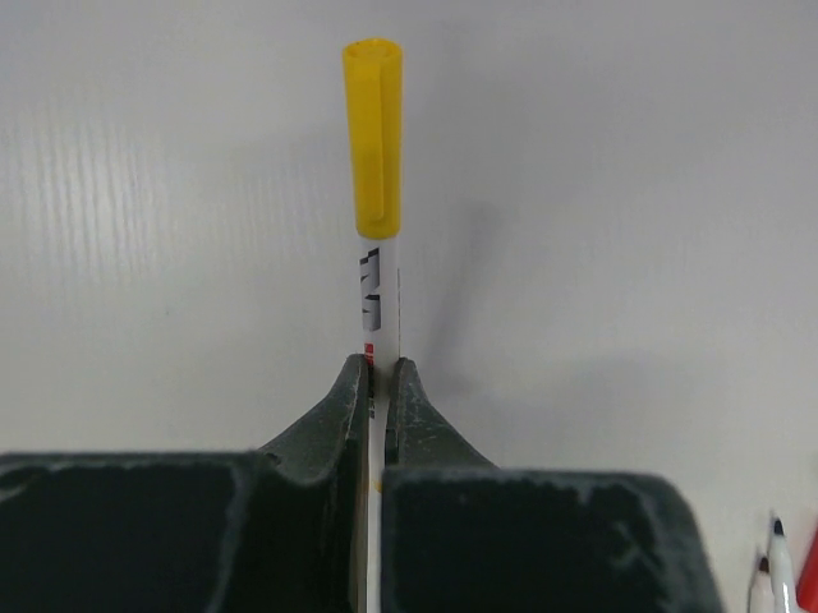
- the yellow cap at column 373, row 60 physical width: 10mm.
